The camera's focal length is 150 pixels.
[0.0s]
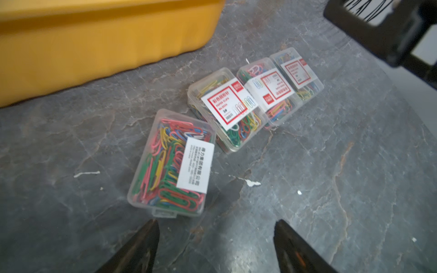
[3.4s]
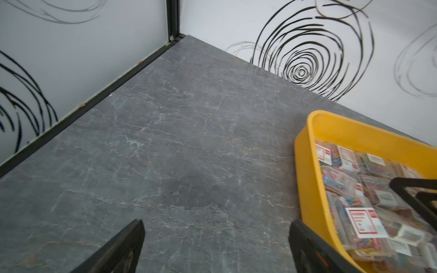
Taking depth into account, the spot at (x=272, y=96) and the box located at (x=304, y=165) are 21.5 centimeters apart.
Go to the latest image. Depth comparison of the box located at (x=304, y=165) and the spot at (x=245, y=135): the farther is the spot at (x=245, y=135).
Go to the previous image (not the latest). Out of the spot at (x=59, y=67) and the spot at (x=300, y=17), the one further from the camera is the spot at (x=300, y=17).
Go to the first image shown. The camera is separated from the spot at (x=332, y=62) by 27.6 centimeters.
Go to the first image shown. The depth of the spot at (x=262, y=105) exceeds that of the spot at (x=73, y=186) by 4.6 centimeters.
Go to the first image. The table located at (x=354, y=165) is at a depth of 20.2 centimeters.
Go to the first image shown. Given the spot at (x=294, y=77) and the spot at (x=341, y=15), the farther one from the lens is the spot at (x=294, y=77).
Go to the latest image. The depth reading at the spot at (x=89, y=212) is 19.9 centimeters.
